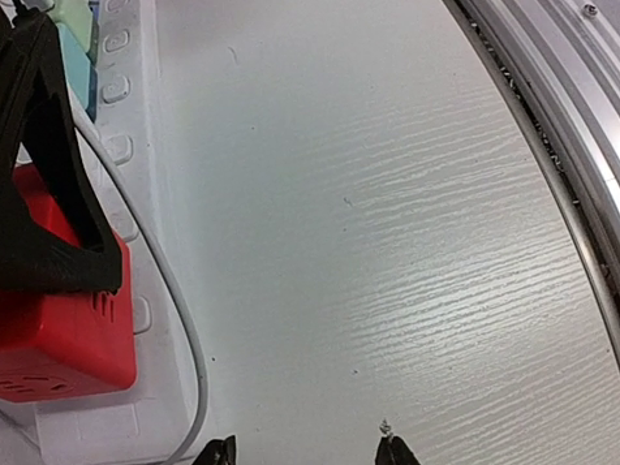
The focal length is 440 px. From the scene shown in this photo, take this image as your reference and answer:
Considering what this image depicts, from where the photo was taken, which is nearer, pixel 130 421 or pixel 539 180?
pixel 130 421

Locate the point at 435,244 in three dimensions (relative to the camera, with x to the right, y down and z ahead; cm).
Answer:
(6.2, 0.6, 21.2)

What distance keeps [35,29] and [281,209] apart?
153 mm

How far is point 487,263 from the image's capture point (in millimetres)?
207

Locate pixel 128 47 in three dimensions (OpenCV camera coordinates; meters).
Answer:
(-0.107, -0.109, 0.232)

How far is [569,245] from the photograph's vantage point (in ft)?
0.680

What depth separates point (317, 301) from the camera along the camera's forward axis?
205 millimetres

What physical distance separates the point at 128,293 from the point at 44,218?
0.052 m

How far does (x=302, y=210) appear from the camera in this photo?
0.727 feet

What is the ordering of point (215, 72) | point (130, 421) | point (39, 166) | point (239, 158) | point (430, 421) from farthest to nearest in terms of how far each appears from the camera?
point (215, 72) → point (239, 158) → point (430, 421) → point (130, 421) → point (39, 166)

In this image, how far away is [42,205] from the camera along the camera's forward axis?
0.109m

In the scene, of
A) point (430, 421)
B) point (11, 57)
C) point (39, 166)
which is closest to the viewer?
point (11, 57)

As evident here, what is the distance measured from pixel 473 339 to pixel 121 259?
0.155m

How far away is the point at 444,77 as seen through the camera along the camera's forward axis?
24.9cm

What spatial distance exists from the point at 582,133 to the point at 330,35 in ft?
0.545

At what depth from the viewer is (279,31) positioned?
268mm

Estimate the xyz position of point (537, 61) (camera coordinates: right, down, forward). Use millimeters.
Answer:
(142, -106, 238)

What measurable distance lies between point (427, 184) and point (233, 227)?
0.102 metres

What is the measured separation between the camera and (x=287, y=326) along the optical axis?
7.93 inches

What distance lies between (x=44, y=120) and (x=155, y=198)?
0.100m

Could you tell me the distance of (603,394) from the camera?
0.587 ft

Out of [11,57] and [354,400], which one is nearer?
[11,57]

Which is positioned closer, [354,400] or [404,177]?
[354,400]
